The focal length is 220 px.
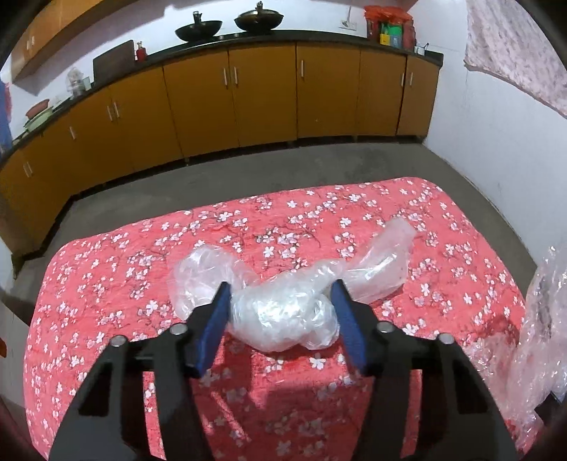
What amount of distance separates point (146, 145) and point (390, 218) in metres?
1.431

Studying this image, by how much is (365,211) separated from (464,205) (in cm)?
124.3

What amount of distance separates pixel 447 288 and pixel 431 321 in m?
0.035

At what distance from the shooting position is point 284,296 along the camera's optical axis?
0.108 meters

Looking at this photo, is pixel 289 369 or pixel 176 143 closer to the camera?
pixel 289 369

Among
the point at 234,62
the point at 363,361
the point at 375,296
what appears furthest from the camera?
the point at 234,62

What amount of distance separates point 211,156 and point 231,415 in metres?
1.465

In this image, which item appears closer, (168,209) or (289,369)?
(289,369)

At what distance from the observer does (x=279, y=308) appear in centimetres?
10.4

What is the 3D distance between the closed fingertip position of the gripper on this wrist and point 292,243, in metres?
0.051

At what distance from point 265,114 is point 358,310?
1316mm

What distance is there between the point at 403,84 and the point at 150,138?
1730 mm

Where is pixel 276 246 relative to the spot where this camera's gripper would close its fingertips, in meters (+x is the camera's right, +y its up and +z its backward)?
(-0.005, 0.022, -0.043)

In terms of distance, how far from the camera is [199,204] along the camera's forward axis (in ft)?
3.342

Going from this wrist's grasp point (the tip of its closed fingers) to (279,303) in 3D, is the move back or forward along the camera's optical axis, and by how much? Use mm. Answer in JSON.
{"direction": "back", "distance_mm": 25}

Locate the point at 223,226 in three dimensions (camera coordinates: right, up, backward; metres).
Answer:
(-0.054, 0.003, -0.192)

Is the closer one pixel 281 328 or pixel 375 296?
pixel 281 328

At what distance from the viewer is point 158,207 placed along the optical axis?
1022 millimetres

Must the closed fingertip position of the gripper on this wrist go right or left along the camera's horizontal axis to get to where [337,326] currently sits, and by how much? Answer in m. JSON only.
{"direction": "right", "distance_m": 0.029}

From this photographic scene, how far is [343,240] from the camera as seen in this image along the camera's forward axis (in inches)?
6.85

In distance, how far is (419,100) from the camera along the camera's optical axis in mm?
1194

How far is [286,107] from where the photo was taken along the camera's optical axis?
1168 millimetres

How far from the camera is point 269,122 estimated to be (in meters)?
1.219

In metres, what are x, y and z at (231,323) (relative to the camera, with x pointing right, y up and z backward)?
(-0.027, -0.049, -0.106)

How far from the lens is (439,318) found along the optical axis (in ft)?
0.385

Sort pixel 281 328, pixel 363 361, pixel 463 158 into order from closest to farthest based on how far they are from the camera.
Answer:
pixel 363 361 < pixel 281 328 < pixel 463 158

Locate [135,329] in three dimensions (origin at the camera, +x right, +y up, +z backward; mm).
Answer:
(-109, -73, -122)
